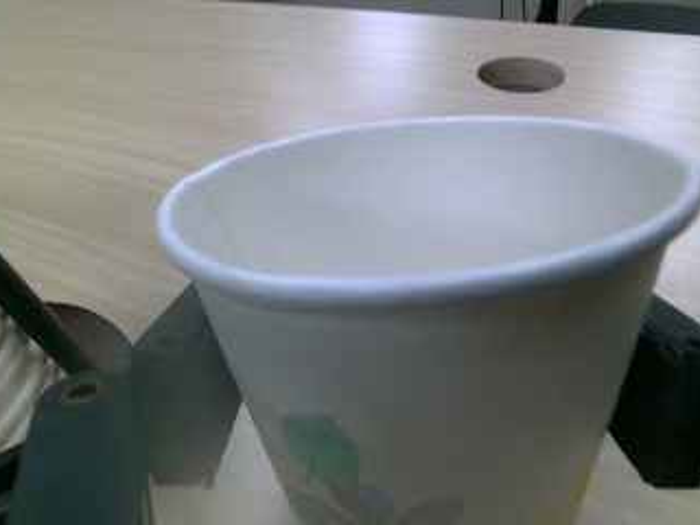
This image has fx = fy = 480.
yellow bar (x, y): Yellow bar not visible
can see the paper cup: Yes
